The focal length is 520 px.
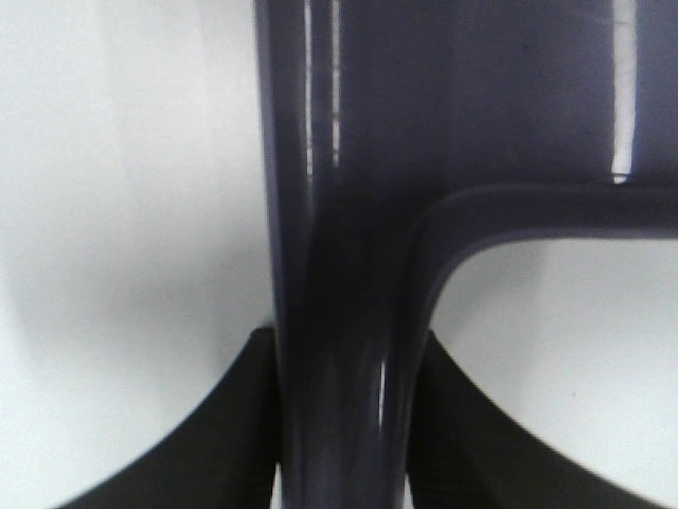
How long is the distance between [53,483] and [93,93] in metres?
0.10

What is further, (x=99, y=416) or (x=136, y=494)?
(x=99, y=416)

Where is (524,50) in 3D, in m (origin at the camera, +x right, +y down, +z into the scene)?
(0.038, -0.036, 0.106)

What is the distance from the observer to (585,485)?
0.211 feet

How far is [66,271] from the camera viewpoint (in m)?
0.12

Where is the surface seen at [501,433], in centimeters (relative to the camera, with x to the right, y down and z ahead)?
(2.4, 3.0, 7.7)

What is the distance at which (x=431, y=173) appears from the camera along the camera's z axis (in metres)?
0.12

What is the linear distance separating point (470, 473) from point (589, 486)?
0.55 inches

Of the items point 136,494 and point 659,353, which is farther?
point 659,353

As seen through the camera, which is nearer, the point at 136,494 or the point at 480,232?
the point at 136,494

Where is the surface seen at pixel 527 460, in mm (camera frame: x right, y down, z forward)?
(25, 30, 70)

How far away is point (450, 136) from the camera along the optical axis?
113 millimetres

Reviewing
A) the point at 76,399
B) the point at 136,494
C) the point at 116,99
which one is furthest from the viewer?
the point at 76,399

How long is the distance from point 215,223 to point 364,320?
42 mm

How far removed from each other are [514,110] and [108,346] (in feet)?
0.35

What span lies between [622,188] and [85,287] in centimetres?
12.1

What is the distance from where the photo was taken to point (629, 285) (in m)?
0.12

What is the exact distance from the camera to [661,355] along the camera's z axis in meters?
0.13

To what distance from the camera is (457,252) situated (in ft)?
0.40

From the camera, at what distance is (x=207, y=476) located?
66mm

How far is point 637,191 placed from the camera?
0.382ft

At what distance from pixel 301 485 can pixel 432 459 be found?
0.05m

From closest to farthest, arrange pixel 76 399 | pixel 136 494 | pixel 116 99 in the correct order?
1. pixel 136 494
2. pixel 116 99
3. pixel 76 399
